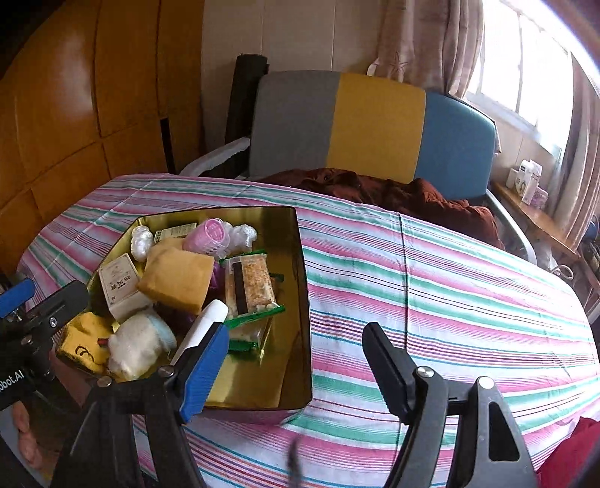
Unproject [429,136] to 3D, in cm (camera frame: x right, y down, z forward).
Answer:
(57.2, -53.5, 75.4)

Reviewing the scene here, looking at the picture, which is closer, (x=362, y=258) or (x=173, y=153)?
(x=362, y=258)

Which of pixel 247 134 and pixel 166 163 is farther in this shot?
pixel 166 163

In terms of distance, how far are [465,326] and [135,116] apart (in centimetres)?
142.9

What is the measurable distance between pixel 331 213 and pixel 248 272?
23.8 cm

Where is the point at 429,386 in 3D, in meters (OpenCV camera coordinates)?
(0.046, 0.043, 0.061)

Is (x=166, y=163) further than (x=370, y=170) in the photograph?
Yes

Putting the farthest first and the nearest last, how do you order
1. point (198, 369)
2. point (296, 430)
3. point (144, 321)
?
point (144, 321) → point (296, 430) → point (198, 369)

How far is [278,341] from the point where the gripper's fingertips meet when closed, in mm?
117

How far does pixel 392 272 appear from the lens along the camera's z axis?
321mm

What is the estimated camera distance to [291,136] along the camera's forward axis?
35.32 inches

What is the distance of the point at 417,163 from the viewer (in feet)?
2.695

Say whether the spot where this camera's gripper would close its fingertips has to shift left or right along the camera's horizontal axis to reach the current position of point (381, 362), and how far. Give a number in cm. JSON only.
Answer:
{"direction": "right", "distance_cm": 3.4}

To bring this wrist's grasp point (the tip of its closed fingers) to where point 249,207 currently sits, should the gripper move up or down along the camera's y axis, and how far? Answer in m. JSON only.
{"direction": "up", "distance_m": 0.121}

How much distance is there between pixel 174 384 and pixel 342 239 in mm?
339

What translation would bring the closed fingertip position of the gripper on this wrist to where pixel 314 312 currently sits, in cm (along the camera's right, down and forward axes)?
(2.2, 2.2, 13.4)

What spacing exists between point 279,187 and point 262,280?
1.039 ft

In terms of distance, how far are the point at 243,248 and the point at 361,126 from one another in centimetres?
80.2

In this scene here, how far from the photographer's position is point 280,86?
80.0 cm

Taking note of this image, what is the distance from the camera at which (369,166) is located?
0.882 m

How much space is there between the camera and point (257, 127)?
2.978 feet

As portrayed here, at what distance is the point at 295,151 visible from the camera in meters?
0.926

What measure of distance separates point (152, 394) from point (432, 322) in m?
0.307

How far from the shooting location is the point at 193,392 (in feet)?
0.220

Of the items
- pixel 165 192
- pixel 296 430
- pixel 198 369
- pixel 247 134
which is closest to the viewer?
pixel 198 369

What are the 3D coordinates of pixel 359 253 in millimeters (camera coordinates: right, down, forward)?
(99, -12, 347)

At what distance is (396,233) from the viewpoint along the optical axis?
39.8 cm
